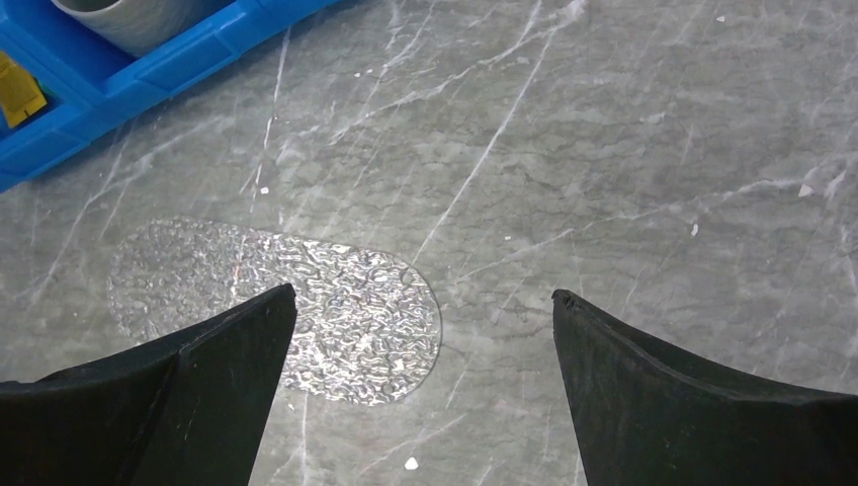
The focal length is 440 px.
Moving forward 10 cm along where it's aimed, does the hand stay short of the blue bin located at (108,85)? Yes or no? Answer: Yes.
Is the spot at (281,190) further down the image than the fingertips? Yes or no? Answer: No.
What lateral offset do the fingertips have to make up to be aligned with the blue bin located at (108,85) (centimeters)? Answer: 24.7 cm to the left.
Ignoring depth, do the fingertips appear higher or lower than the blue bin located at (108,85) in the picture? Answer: Lower.
